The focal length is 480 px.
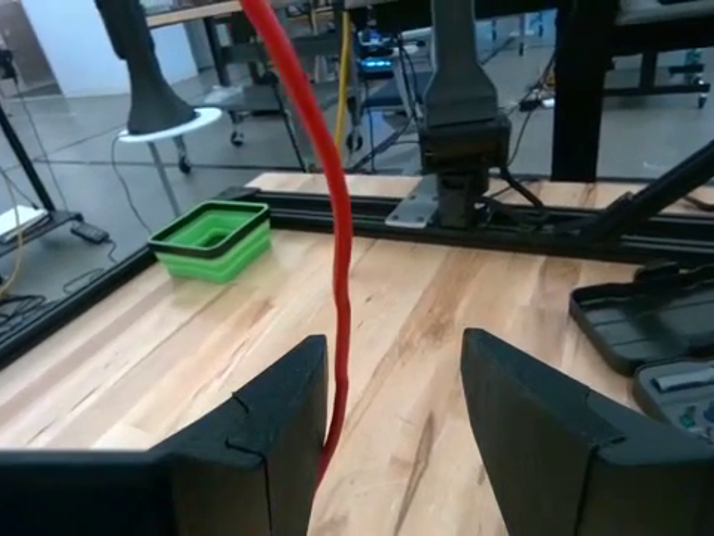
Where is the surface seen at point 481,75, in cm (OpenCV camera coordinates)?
(11.9, -18.5, 46.3)

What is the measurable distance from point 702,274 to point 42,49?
5.804m

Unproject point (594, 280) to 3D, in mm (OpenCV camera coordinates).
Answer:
(226, 12, 457)

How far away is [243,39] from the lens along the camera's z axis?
3.445 meters

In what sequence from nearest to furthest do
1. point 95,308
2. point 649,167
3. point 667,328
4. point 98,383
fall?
1. point 667,328
2. point 98,383
3. point 95,308
4. point 649,167

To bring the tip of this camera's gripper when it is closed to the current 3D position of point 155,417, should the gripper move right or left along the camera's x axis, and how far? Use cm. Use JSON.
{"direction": "left", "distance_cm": 17.6}

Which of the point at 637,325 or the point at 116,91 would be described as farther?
the point at 116,91

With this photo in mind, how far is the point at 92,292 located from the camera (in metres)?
0.568

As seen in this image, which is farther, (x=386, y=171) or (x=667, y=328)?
(x=386, y=171)

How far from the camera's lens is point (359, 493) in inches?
12.07

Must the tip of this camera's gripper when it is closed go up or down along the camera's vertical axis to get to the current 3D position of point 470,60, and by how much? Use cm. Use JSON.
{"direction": "up", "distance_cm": 21.8}

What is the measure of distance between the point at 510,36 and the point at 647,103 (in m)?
1.855

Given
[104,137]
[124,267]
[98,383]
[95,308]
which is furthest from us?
[104,137]

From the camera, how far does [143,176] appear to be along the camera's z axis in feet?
11.208

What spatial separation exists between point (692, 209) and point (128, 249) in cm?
248.1

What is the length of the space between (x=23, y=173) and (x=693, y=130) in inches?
160.83

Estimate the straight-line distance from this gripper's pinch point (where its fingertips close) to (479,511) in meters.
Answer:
0.225

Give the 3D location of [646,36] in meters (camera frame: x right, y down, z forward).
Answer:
(0.436, -0.348, 0.724)

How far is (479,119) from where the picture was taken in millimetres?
468

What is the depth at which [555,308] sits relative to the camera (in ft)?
1.412

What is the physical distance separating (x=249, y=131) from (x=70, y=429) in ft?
13.123

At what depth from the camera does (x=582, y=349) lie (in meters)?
0.384

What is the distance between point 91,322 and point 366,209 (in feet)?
1.172

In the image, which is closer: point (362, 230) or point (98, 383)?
point (98, 383)

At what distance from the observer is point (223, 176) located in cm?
325.3

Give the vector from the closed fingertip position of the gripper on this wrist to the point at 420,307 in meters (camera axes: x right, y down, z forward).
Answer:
(0.051, 0.018, 0.355)

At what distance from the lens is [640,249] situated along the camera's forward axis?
0.458 metres
